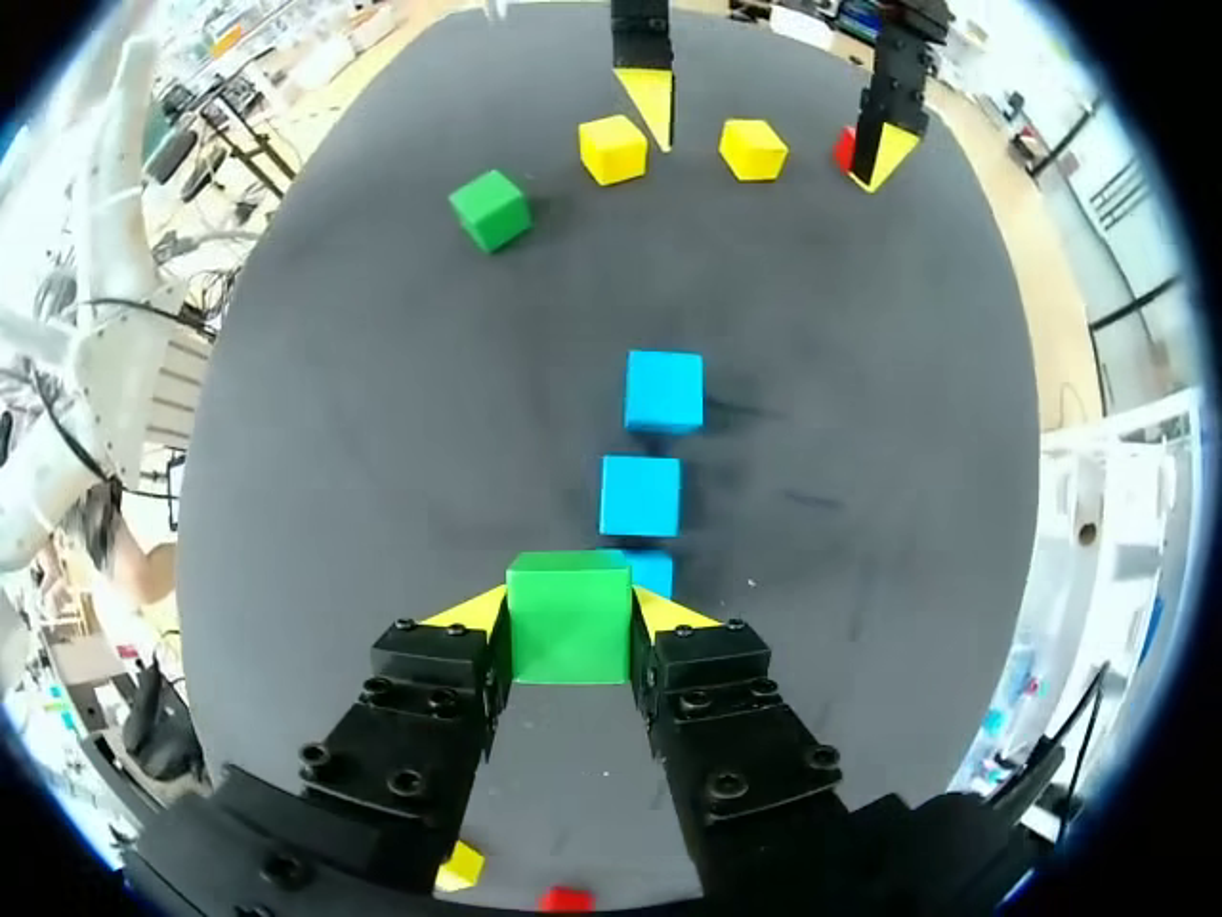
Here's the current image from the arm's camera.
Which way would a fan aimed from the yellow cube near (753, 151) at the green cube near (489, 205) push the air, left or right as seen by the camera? left
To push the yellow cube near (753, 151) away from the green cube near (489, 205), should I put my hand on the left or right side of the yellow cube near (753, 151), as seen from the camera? left
